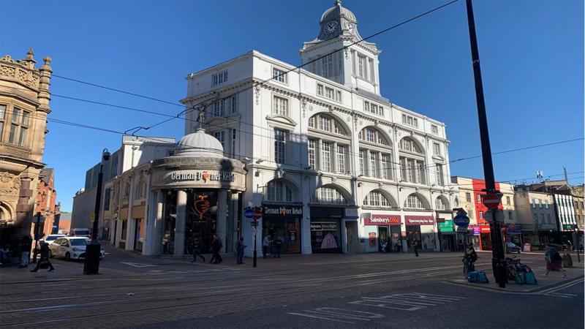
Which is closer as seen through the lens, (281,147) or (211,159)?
(211,159)

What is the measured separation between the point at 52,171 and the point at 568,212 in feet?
302

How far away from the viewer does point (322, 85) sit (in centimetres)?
3822

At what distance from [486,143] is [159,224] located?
22079mm

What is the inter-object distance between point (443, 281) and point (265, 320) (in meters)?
9.07

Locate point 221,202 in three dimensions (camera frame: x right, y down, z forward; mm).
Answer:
(-5045, 2692, 27281)

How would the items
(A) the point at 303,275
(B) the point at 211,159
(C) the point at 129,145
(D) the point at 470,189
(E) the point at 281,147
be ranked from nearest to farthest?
(A) the point at 303,275
(B) the point at 211,159
(E) the point at 281,147
(C) the point at 129,145
(D) the point at 470,189

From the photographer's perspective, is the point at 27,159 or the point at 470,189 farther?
the point at 470,189

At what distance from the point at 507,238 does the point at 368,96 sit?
2932 centimetres

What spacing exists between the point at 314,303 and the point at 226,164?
755 inches

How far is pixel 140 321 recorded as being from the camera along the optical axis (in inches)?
288

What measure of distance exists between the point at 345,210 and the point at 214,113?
1540cm

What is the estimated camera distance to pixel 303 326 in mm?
6910

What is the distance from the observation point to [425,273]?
58.4 feet

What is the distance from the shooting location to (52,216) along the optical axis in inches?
2771

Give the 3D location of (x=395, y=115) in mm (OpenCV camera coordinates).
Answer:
(12541, -5982, 46250)

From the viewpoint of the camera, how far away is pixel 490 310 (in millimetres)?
8625

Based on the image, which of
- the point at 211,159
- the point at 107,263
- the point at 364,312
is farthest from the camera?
the point at 211,159

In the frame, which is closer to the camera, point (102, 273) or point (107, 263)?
point (102, 273)

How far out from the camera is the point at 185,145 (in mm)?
28641

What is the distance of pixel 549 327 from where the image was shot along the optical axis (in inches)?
279

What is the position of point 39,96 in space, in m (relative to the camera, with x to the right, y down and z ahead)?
(-15.19, -4.10, 22.88)

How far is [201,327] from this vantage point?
269 inches
